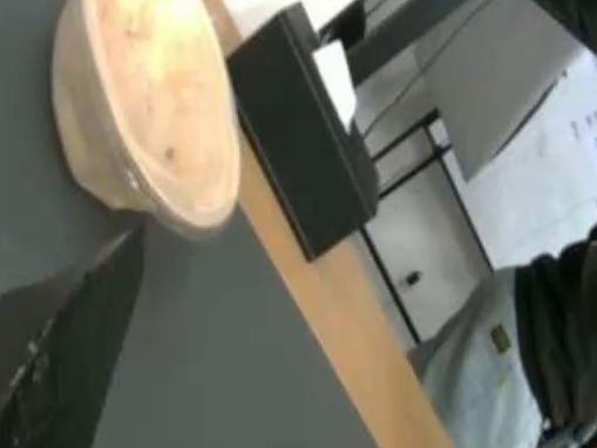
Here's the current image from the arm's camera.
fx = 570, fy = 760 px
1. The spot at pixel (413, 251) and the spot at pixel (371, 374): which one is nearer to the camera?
The spot at pixel (371, 374)
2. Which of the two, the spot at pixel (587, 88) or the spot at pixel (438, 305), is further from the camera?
The spot at pixel (438, 305)
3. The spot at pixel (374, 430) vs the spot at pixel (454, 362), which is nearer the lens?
The spot at pixel (374, 430)
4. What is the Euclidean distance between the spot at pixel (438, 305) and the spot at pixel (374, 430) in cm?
Approx. 265 cm
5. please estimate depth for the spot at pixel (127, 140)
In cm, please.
Approx. 31 cm
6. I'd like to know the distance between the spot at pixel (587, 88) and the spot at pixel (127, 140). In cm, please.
Approx. 276 cm
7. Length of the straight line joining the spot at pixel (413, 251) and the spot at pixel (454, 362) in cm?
Approx. 172 cm
